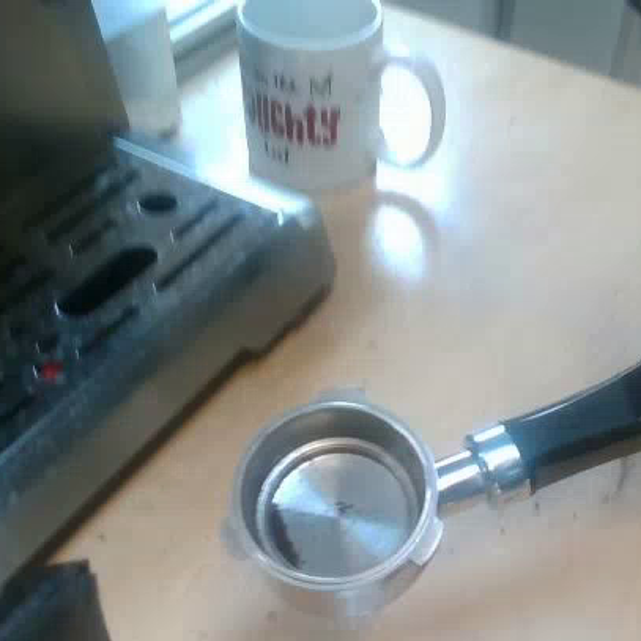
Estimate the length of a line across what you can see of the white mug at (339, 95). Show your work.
Actual size ≈ 11.3 cm
Edge pixels: (244, 95), (443, 95)
Apparent size = 443 - 244 = 199 px
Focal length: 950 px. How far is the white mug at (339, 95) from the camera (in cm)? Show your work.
Distance = focal length * actual size / apparent size = 950 * 11.3 / 199 = 53.9 cm
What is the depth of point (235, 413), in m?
0.45
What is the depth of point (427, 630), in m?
0.38
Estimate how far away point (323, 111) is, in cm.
53.1
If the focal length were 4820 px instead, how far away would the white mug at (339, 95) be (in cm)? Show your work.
Distance = focal length * actual size / apparent size = 4820 * 11.3 / 199 = 273.7 cm
